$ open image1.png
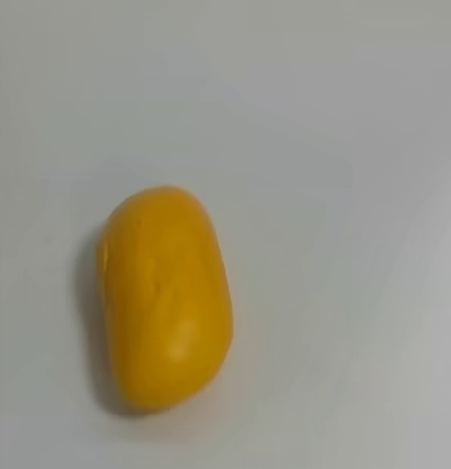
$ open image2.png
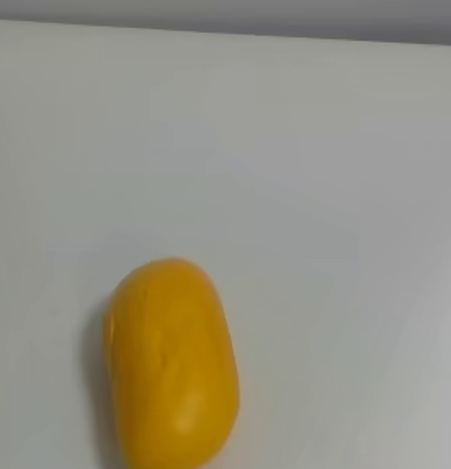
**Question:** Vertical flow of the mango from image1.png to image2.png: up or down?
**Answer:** Down.

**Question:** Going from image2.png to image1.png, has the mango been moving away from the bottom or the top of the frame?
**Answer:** The bottom.

